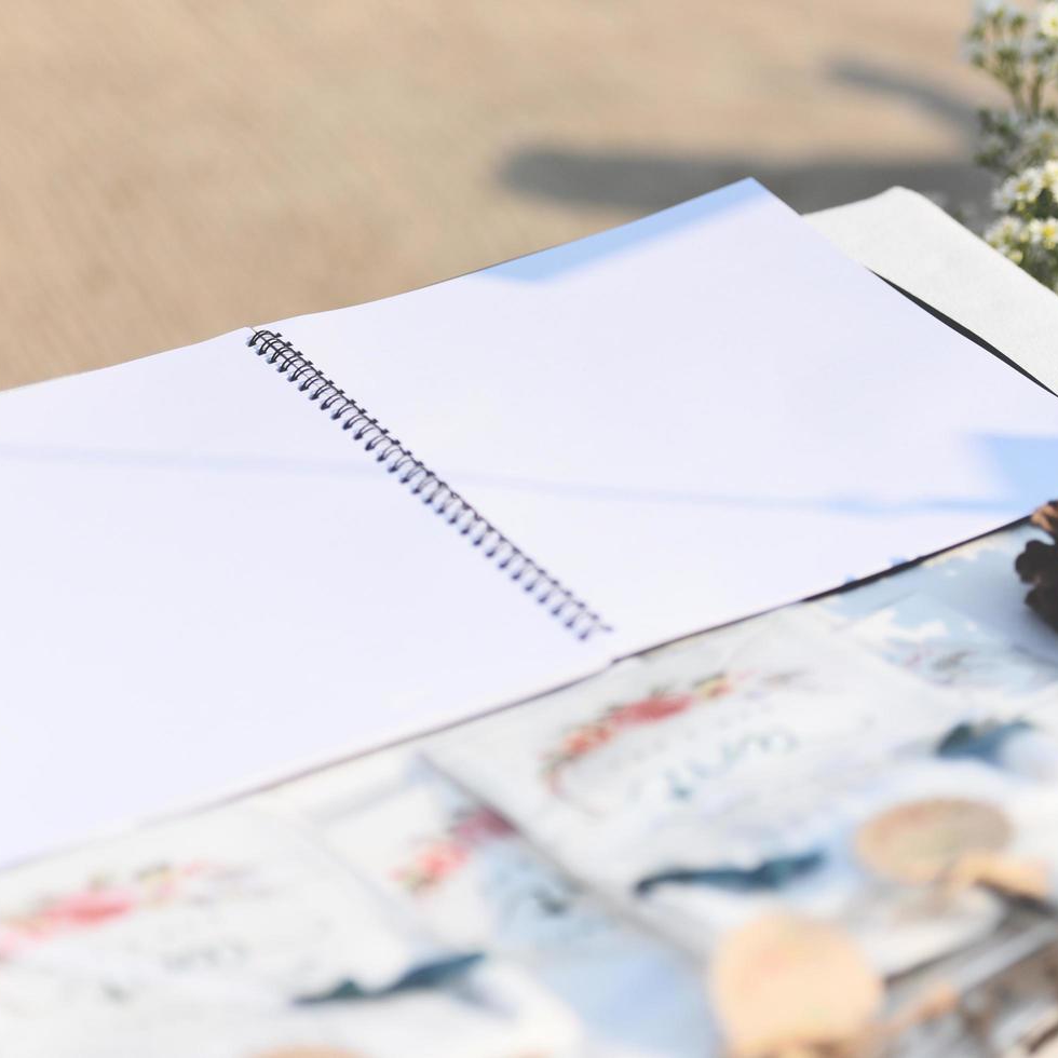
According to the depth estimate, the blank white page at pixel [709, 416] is 872 mm from the camera.
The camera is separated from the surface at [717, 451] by 856 mm.
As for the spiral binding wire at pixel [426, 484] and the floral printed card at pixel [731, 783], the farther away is the spiral binding wire.
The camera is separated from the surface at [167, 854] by 707 mm.
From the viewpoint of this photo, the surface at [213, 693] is 759 mm away.
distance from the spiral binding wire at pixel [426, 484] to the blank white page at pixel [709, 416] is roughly 104 mm
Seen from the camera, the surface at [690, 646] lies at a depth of 782 mm.
